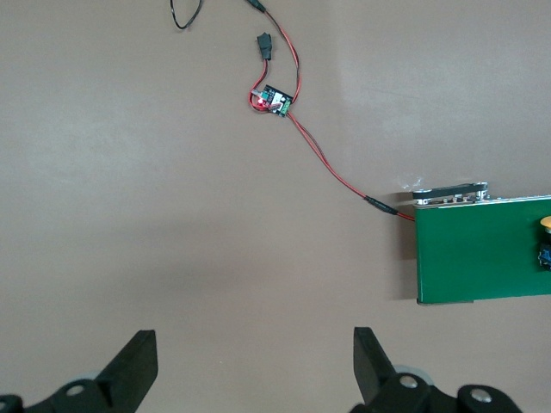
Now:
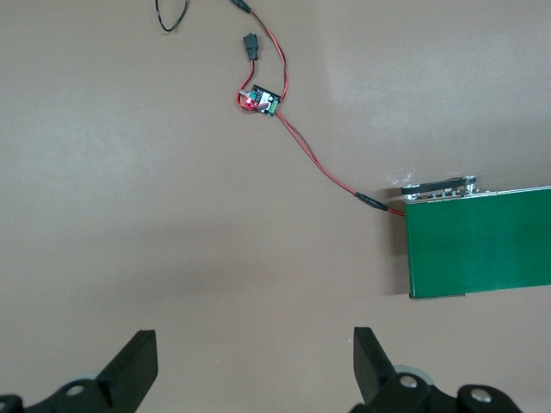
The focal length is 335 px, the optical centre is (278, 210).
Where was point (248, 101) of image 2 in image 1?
[260, 101]
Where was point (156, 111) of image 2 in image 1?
[167, 108]
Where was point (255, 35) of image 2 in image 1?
[269, 35]
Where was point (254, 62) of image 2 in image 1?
[267, 62]
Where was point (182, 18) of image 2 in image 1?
[196, 16]
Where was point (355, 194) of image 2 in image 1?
[364, 197]
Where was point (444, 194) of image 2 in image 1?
[455, 199]
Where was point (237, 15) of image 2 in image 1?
[251, 15]
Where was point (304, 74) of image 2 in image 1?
[317, 75]
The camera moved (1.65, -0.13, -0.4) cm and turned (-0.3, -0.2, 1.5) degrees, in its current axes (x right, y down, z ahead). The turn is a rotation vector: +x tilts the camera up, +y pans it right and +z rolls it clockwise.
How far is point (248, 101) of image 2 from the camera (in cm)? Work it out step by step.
In image 1: (260, 101)
Lens distortion: small
With the camera's turn undone = (260, 101) rotated by (0.3, 0.2, -1.5) degrees = (258, 100)
Shift in x = 258 − 248 = 10 px
Pixels from centre = 258 − 278 = -20 px
Depth = (focal length × move right − pixels from centre × move ahead) / shift = (335 × 1.65 − (-20) × (-0.4)) / 10 = (552.75 − 8) / 10 = 544.75 / 10 = 54.5 cm
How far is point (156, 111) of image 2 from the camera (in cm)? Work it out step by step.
In image 1: (167, 108)
Lens distortion: small
With the camera's turn undone = (167, 108) rotated by (0.3, 0.2, -1.5) degrees = (165, 109)
Shift in x = 165 − 156 = 9 px, too small to triangulate
Estimated depth ≈ 55.7 cm
